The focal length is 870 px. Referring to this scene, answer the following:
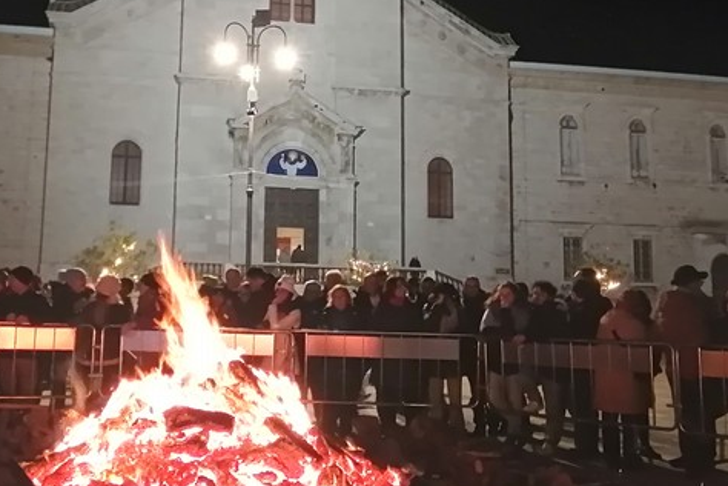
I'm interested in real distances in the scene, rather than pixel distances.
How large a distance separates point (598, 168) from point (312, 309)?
23509 millimetres

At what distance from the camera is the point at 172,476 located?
18.1ft

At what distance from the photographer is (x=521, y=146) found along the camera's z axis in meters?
31.9

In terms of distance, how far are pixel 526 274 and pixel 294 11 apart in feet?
40.1

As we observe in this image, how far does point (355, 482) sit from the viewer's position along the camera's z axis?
597 centimetres

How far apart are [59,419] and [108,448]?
3.79 meters

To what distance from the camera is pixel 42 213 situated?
87.9ft

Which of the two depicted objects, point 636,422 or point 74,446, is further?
point 636,422

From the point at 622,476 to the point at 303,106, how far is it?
19.8 metres

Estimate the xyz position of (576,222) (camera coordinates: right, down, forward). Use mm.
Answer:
(7638, -781, 32392)

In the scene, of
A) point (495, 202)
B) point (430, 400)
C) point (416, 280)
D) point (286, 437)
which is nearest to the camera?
point (286, 437)

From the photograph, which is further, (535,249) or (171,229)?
(535,249)

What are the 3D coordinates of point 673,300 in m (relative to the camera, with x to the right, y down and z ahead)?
(3.18, 0.58, 9.40)

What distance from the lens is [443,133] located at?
2989cm

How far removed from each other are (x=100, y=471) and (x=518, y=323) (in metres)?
6.25

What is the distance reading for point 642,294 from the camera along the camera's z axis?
10061 millimetres

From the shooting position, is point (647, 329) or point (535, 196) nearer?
point (647, 329)

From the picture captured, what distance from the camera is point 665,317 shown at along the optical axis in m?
9.43

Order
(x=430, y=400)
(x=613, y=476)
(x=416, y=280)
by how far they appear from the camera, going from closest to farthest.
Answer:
1. (x=613, y=476)
2. (x=430, y=400)
3. (x=416, y=280)

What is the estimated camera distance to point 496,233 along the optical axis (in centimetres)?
3022

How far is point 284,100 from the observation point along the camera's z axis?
27.0 meters

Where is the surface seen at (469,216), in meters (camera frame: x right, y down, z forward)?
(3.52, -0.92, 29.88)

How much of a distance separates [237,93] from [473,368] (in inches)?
716
